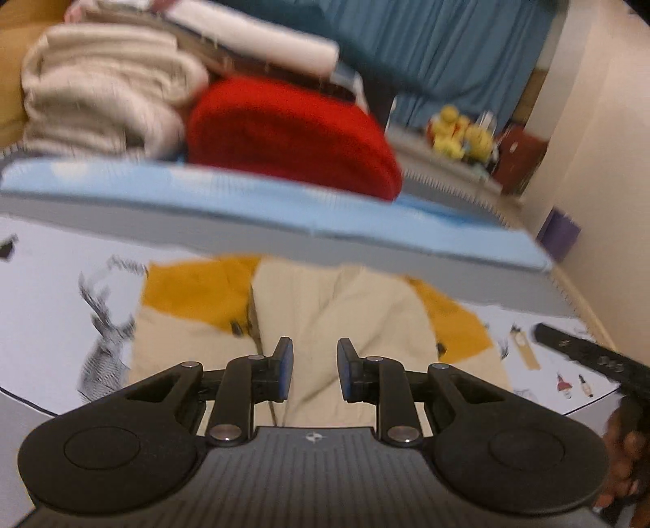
[INFO] straight-line distance the point at (x=255, y=252) to the cream knit at (x=106, y=102): 49.9 cm
[INFO] straight-line distance the point at (x=459, y=76) to the point at (x=262, y=191): 172.6 cm
[INFO] straight-line distance the point at (x=506, y=262) to the point at (x=226, y=203): 83.0 cm
[INFO] straight-line distance the point at (x=67, y=198) to the point at (x=557, y=145): 191.6 cm
[INFO] farther one between the point at (x=255, y=252) and the point at (x=506, y=262): The point at (x=506, y=262)
[INFO] depth to the point at (x=226, y=203): 56.6 cm
[INFO] range to the cream knit at (x=106, y=102): 46.8 cm
